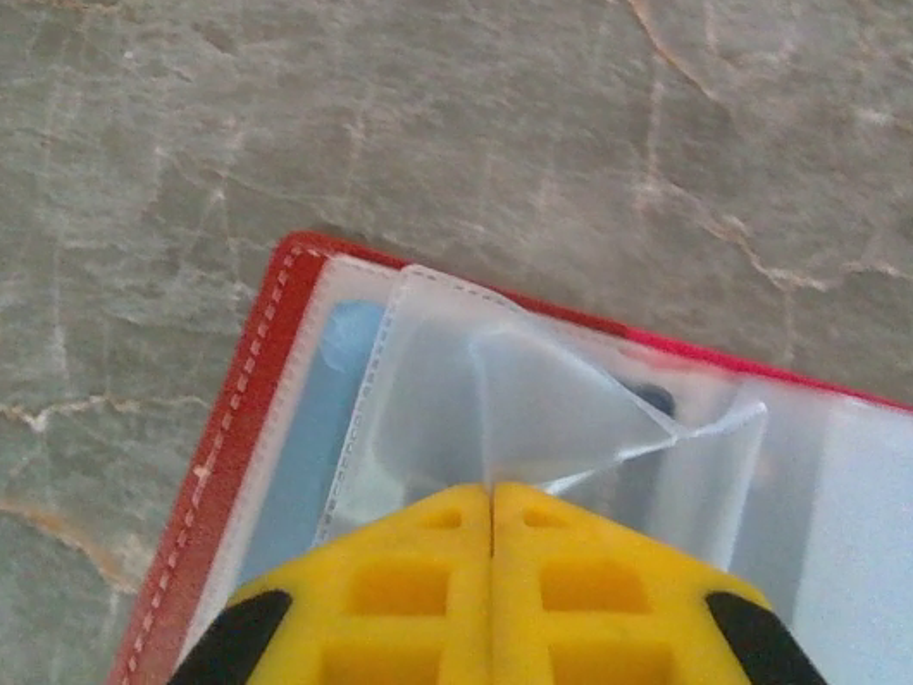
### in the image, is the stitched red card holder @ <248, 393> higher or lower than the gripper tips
higher

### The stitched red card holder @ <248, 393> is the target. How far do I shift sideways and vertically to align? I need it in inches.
left by 1.6, up by 0.2

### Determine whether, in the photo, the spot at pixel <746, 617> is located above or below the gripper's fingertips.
below

